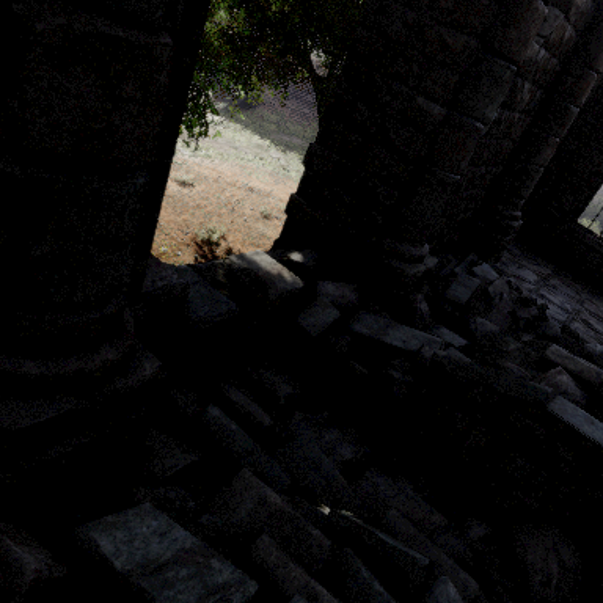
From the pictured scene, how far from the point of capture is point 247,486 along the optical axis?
11.1ft

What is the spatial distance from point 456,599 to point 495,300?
561cm

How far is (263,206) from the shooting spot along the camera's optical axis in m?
11.9

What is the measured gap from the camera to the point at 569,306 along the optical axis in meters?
11.2

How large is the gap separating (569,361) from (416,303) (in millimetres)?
2153

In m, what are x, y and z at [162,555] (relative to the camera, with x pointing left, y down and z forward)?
(0.70, 1.30, 2.56)

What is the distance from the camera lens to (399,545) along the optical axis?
3197mm

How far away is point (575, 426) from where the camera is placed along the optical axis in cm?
409

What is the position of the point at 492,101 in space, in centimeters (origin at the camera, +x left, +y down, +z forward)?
(-209, -216, 546)

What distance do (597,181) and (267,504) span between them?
45.2 ft

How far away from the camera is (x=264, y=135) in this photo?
17.7 meters

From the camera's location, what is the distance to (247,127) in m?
17.7

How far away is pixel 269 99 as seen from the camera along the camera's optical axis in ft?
79.7

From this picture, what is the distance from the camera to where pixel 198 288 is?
4973mm

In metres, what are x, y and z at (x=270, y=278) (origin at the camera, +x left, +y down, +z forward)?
(0.32, -0.23, 5.63)
